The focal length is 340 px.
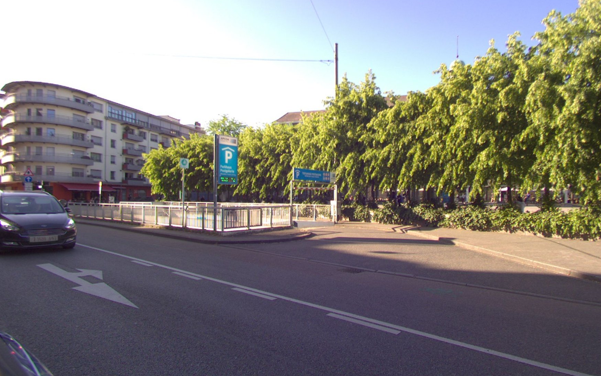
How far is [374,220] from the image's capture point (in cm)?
1913

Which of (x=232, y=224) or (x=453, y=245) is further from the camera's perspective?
(x=232, y=224)

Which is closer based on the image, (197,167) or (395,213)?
(395,213)

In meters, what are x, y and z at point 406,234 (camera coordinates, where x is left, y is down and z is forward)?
(-4.57, 1.93, 14.80)

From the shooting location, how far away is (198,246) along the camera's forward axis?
1167 cm

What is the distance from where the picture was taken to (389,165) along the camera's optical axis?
55.4 feet

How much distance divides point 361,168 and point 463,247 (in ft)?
31.3

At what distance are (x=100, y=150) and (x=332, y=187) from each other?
176ft

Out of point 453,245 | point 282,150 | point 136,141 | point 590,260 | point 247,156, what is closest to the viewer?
point 590,260

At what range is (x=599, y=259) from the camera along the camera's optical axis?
8.25 metres

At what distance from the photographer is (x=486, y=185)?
47.2 feet

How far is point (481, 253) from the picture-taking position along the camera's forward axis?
31.1ft

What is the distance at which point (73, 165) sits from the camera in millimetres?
54841

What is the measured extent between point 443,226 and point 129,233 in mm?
14451

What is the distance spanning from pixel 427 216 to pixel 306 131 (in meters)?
10.8

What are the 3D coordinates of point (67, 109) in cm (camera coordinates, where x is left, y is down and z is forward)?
(3621, -1188, 5384)

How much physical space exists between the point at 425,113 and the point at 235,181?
30.4 feet

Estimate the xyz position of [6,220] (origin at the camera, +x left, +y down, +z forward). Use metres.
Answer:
(8.00, 0.87, 9.43)

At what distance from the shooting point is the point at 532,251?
9.29m

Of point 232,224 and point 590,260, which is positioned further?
point 232,224

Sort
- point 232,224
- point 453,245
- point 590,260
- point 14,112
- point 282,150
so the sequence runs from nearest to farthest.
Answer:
1. point 590,260
2. point 453,245
3. point 232,224
4. point 282,150
5. point 14,112

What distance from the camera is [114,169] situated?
6302cm

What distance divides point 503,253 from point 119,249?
10.9 m
